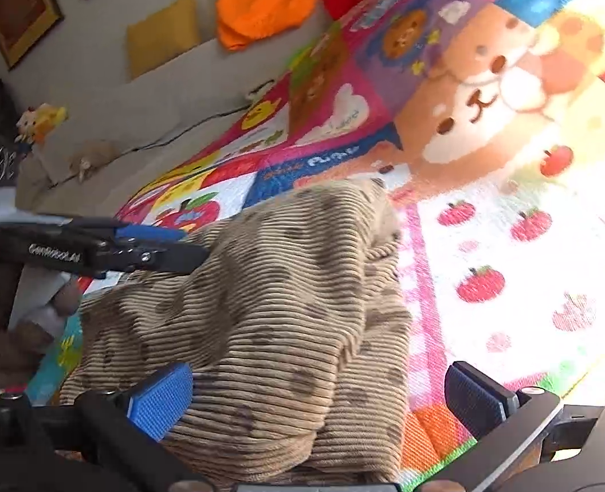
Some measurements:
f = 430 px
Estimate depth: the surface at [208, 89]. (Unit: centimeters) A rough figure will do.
139 cm
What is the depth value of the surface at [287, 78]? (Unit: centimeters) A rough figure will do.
100 cm
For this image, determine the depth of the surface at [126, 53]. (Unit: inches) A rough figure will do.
67 in
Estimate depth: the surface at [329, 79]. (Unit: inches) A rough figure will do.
27 in
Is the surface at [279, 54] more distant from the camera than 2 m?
No
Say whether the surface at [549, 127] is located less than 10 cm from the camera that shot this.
No
